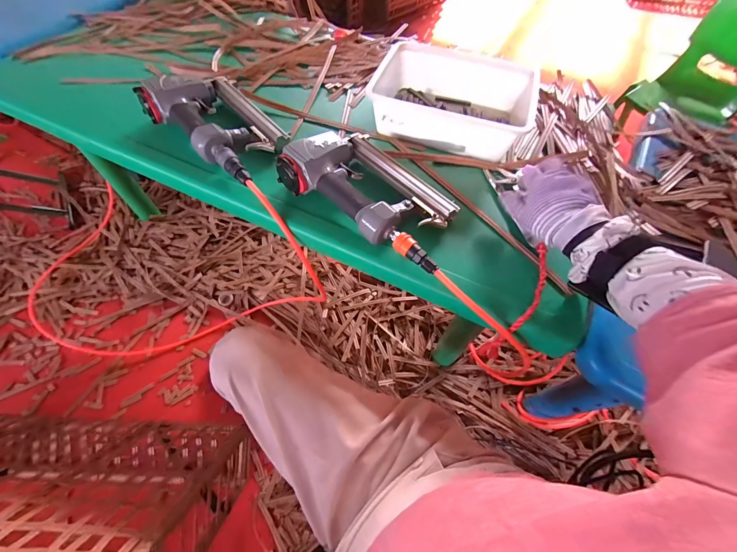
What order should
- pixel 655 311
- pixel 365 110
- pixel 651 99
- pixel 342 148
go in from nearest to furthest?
pixel 655 311, pixel 342 148, pixel 365 110, pixel 651 99

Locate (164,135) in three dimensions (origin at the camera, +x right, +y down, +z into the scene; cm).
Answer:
(-36.1, -24.9, 54.9)

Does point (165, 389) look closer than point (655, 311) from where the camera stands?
No

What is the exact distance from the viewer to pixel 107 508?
440 millimetres

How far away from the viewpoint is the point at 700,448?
163 millimetres

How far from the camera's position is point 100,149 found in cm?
54.3

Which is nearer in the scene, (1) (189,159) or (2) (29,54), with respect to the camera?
(1) (189,159)

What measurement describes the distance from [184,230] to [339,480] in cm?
93.4

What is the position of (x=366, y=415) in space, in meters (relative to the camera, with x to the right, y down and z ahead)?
(-0.003, 0.175, 0.390)

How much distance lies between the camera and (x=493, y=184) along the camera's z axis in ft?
1.690

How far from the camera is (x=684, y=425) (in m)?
0.183

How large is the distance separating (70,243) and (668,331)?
1.456 m

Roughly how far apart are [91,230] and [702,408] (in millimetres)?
1415

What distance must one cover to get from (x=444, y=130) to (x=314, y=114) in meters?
0.247

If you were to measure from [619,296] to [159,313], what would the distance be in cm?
103.9

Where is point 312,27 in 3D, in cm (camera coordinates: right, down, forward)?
(-13.7, -61.3, 76.5)

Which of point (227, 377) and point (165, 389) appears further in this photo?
point (165, 389)

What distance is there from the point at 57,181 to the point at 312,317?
1.102 m

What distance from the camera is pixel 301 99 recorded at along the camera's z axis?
60.9cm

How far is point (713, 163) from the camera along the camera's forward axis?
1.741ft

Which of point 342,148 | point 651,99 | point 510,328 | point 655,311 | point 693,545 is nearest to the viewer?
point 693,545

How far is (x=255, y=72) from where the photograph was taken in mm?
659

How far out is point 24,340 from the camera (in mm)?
857
